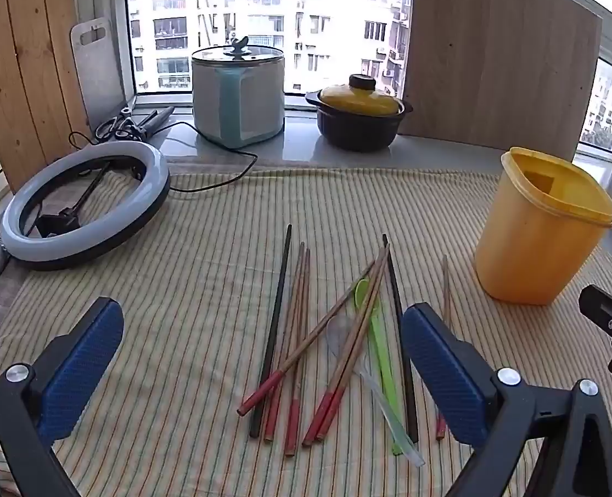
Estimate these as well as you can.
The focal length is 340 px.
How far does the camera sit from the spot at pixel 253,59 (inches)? Roughly 18.4 in
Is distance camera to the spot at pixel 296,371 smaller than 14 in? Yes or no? Yes
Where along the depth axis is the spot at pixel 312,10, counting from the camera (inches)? Roughly 22.8 in
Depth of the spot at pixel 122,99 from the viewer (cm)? Roughly 63.0 cm
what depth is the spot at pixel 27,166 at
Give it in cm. Roughly 37.5 cm
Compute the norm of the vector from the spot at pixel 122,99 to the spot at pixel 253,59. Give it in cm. Roughly 37.6 cm
